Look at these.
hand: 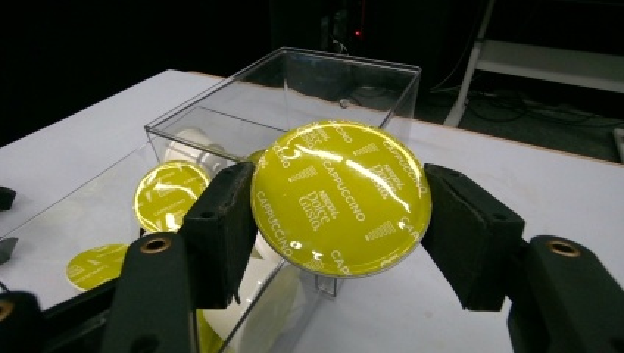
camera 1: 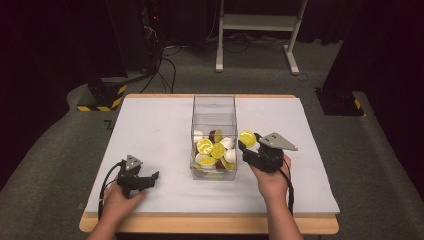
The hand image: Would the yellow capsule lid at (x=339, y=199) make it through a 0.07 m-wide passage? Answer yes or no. Yes.
